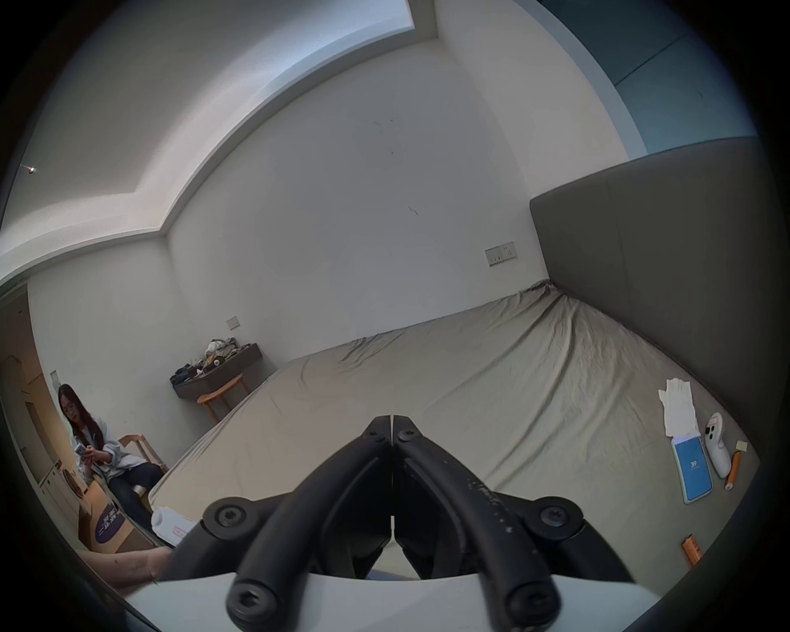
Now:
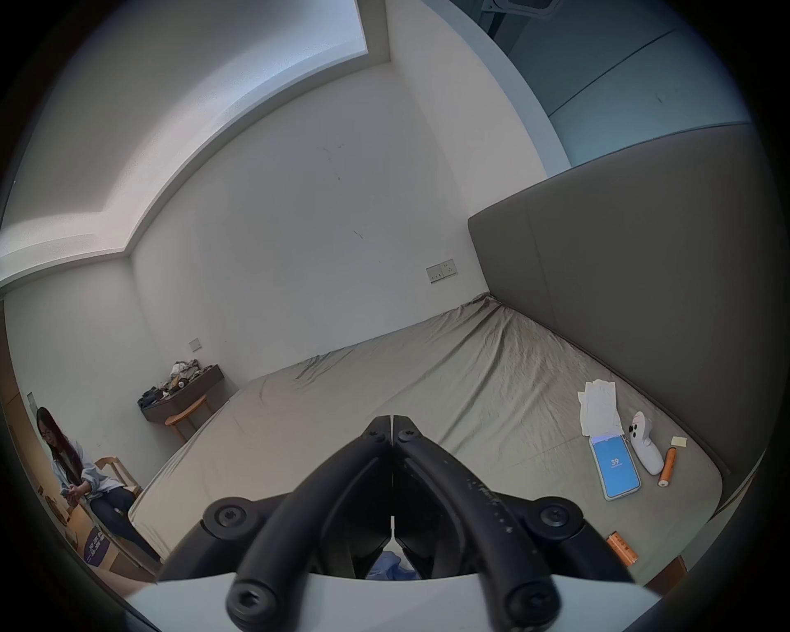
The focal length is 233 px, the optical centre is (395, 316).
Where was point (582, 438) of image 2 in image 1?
[665, 439]
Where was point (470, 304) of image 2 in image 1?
[529, 291]
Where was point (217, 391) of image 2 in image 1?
[255, 370]
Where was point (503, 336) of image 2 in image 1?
[573, 326]
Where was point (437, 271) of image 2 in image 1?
[497, 253]
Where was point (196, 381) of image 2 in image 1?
[232, 359]
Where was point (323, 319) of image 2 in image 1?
[372, 299]
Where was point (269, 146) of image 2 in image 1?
[315, 120]
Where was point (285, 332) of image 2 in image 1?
[330, 312]
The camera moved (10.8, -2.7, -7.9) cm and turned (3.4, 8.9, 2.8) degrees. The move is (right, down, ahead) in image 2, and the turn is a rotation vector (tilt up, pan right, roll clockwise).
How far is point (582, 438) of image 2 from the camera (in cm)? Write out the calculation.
In image 1: (665, 439)
Lens distortion: too large to triangulate
Depth ≈ 32.7 cm
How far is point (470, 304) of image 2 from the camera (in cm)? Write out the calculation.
In image 1: (529, 291)
Lens distortion: too large to triangulate
Depth ≈ 139.5 cm
